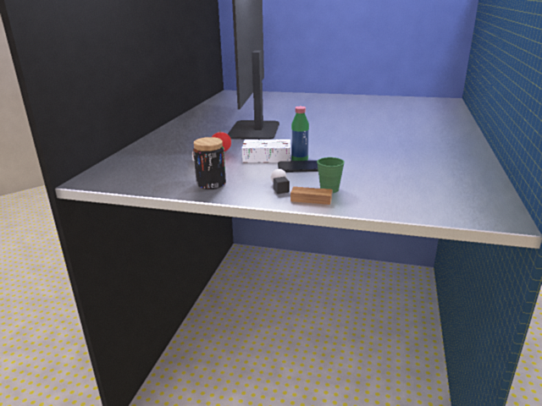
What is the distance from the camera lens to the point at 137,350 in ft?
5.573

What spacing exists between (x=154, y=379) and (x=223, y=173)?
1.066m

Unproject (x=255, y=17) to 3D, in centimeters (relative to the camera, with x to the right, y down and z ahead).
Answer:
(-5.5, -65.0, 154.6)

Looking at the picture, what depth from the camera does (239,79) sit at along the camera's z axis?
130.8 centimetres

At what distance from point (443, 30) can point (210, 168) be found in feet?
4.629

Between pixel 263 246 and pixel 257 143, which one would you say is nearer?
pixel 257 143

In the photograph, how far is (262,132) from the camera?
1.584 meters

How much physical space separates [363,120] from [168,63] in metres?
0.796

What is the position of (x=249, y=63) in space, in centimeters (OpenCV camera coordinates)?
(-7.1, -46.1, 146.5)

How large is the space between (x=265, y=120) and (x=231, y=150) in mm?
347

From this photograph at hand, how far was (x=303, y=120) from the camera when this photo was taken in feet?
4.216

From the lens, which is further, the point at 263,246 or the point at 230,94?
the point at 263,246

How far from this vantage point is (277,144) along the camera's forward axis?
1.338 m

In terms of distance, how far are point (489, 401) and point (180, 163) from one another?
107.9 centimetres

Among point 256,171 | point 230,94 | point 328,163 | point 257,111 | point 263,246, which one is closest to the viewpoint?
point 328,163

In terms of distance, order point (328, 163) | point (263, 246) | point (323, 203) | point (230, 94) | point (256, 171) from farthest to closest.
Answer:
point (263, 246) > point (230, 94) > point (256, 171) > point (328, 163) > point (323, 203)

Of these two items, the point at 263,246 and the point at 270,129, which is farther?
the point at 263,246

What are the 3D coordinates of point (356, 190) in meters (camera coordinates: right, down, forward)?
(0.220, -0.032, 1.135)

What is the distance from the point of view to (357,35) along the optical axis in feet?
6.740

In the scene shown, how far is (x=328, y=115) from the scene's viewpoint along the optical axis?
5.972ft

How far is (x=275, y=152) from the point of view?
131.6cm

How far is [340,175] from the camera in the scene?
1.105 meters

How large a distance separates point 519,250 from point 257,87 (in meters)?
0.958
